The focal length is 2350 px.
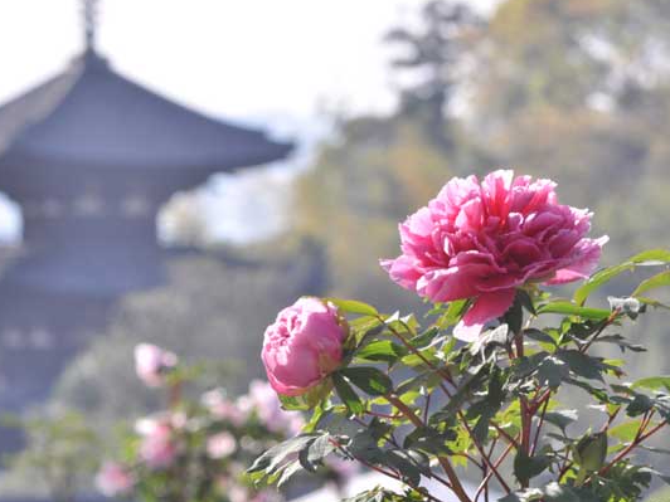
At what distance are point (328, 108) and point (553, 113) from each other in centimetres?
648

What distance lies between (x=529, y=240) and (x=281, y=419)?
422cm

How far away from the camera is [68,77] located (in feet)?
96.9

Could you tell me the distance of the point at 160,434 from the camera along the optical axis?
6.44 metres

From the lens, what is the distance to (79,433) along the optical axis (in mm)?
8088

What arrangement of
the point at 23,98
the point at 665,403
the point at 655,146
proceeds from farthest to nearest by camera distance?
the point at 655,146 → the point at 23,98 → the point at 665,403

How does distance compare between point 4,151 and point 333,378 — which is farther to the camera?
point 4,151

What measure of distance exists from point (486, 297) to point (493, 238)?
2.4 inches

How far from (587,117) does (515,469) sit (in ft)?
132

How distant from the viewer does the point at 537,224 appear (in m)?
2.29

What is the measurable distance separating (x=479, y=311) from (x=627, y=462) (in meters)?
0.32

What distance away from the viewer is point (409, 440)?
7.85 ft

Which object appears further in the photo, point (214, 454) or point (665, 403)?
point (214, 454)

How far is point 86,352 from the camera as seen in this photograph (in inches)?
1108

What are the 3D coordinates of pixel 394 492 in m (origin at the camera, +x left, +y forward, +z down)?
(-0.06, 2.46, 0.25)

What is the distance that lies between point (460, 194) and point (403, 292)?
3512cm

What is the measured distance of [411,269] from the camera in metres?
2.35

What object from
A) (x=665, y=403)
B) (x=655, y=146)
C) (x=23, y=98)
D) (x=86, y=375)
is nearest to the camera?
(x=665, y=403)

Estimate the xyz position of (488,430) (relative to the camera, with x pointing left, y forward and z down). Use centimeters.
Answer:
(-16, 240, 18)

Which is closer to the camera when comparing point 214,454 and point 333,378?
point 333,378

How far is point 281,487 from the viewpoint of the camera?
2.43 m

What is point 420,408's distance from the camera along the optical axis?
8.43 feet

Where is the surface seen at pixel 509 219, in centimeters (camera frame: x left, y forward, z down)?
(-17, 229, -3)
